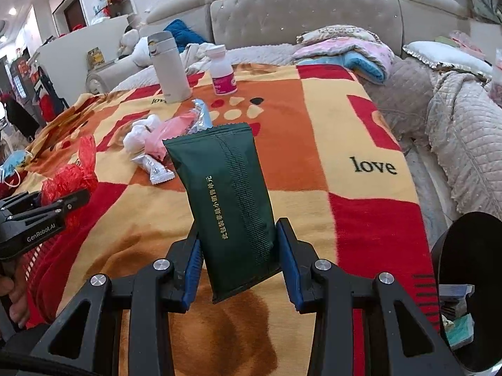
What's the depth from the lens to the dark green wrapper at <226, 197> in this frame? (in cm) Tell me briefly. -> Roughly 10.4 cm.
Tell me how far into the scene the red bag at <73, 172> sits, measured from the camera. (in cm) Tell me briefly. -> The depth is 20.4 cm.
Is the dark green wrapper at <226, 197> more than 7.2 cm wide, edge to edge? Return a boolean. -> False
